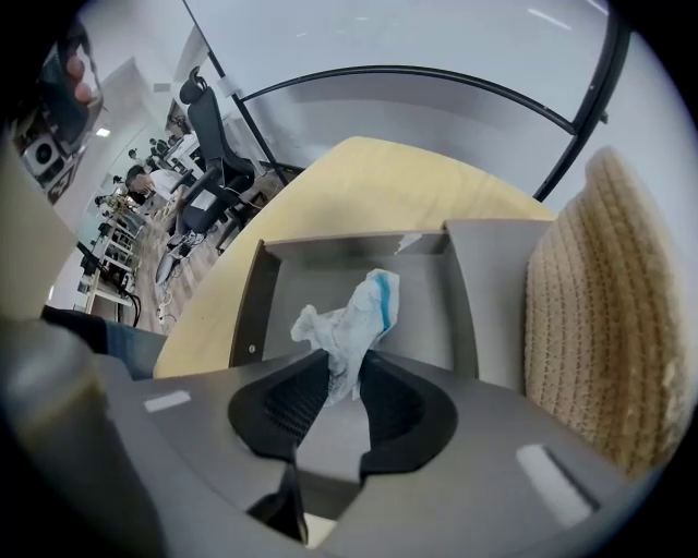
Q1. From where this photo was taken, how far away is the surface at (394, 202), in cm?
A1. 18.5 cm

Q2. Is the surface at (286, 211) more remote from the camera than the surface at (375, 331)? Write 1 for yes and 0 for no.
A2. 1

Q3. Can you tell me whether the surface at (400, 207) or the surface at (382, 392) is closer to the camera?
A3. the surface at (382, 392)

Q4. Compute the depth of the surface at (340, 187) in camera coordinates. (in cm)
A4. 21.7 cm

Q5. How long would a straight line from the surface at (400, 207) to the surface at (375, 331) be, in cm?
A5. 14.7 cm

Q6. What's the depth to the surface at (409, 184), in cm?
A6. 19.0 cm

